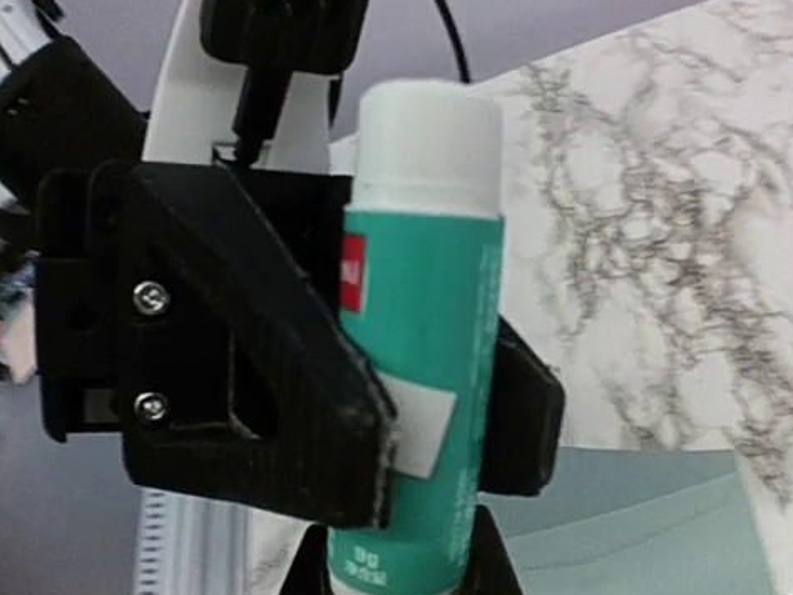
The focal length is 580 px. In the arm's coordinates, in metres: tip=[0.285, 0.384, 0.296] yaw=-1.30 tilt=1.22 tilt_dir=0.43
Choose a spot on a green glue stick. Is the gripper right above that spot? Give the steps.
Green glue stick: pixel (422, 253)
Going straight down, the gripper lands at: (378, 545)
Error right in the image ≈ 0.027 m
Error up in the image ≈ 0.018 m
Image right, in the arm's axes = (cos(yaw), sin(yaw)) = (cos(-1.30), sin(-1.30)) = (0.267, -0.964)
Image up, in the arm's axes = (-sin(yaw), cos(yaw)) = (0.964, 0.267)
Move = error right * image right + error up * image up = 0.027 * (0.267, -0.964) + 0.018 * (0.964, 0.267) = (0.025, -0.021) m
New position = tip + move = (0.285, 0.384) + (0.025, -0.021) = (0.310, 0.363) m
Length of the move = sqrt(0.025^2 + (-0.021)^2) = 0.033 m
Lined up (within 0.02 m)? 0.033 >= 0.02, so no
